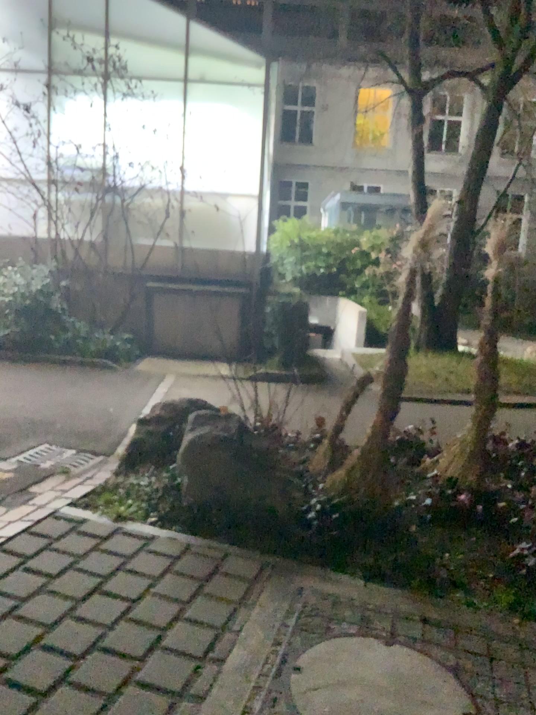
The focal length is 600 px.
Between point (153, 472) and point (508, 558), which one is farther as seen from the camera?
point (153, 472)

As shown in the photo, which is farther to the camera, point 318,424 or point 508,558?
point 318,424

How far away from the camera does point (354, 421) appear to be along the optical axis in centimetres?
400

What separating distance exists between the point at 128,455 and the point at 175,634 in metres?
1.92

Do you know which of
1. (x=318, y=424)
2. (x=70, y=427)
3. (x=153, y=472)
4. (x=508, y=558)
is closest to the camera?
(x=508, y=558)

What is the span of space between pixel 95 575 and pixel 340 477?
1424 millimetres

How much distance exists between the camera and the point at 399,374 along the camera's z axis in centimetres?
327

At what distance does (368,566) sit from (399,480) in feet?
3.45

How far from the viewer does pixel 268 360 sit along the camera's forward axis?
4.55 meters

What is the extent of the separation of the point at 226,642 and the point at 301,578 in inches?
23.8

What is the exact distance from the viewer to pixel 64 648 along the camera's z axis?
2.17 meters

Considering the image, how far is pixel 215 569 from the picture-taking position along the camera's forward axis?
279 centimetres

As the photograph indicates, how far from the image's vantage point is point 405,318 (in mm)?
3191

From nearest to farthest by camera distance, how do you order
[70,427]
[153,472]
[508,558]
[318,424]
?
[508,558], [153,472], [318,424], [70,427]

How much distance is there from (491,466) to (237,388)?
1.89m

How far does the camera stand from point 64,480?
369 centimetres

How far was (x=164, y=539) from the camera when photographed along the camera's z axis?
9.89ft

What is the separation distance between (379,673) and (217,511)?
132 centimetres

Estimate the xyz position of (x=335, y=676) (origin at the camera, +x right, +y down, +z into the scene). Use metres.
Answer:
(0.24, 1.17, 2.14)

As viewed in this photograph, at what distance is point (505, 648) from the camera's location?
243 cm

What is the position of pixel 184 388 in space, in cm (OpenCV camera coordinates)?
(-64, 30, 461)

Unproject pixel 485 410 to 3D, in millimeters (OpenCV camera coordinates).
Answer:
(1383, 385, 3785)
